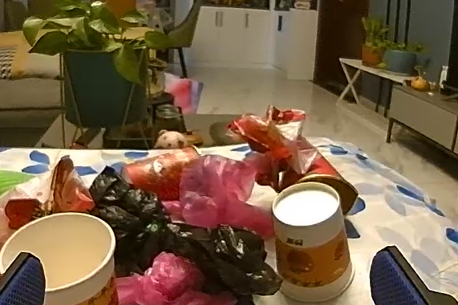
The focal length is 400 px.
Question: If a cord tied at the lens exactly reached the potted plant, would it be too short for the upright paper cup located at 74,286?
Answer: no

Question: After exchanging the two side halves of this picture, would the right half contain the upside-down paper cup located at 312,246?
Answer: no

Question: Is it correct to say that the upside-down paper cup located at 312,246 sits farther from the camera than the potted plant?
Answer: no

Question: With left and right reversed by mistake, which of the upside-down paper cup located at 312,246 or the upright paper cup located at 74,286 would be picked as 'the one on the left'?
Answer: the upside-down paper cup

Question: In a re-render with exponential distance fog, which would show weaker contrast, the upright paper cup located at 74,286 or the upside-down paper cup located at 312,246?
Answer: the upside-down paper cup

